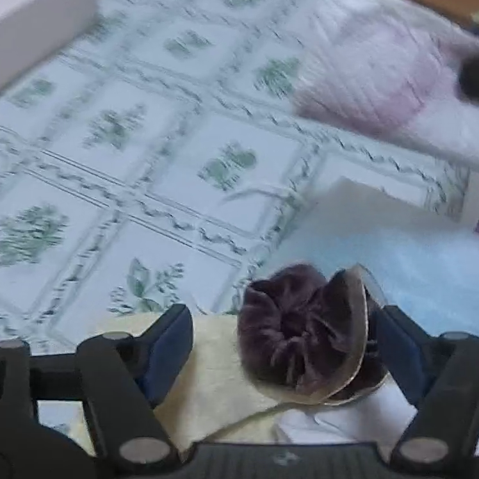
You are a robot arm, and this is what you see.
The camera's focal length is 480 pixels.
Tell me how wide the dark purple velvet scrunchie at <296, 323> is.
0.046 meters
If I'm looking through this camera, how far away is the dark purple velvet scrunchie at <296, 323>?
0.183 meters
